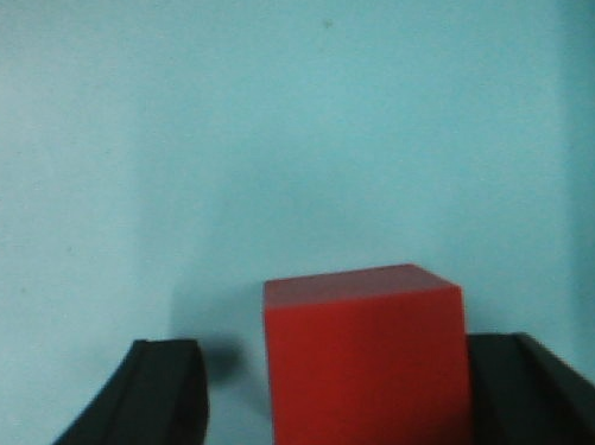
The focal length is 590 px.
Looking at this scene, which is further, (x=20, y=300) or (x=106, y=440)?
(x=20, y=300)

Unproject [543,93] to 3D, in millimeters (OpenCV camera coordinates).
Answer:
(61, -32, 143)

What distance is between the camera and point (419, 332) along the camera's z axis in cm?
10.3

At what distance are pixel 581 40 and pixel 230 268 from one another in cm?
10.2

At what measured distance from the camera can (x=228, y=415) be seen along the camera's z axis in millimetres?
138

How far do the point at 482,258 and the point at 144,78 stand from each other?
0.296 ft

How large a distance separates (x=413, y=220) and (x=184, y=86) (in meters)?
0.062

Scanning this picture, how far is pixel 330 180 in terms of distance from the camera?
13.9 cm

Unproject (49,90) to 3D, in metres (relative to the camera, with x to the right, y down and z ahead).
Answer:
(-0.056, -0.030, 0.136)

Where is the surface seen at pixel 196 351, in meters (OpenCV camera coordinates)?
(-0.020, 0.026, 0.118)

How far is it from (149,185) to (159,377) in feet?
0.157

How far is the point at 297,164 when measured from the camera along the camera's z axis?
0.454 ft

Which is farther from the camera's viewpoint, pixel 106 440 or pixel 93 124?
pixel 93 124

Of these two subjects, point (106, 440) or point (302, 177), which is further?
point (302, 177)

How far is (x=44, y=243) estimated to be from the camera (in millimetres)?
136

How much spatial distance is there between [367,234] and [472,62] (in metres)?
0.050

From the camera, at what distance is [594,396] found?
0.089m

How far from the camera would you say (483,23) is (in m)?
0.142

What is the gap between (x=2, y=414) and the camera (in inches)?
5.39

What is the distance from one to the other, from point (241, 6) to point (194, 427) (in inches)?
3.64

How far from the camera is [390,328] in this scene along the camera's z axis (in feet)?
0.336
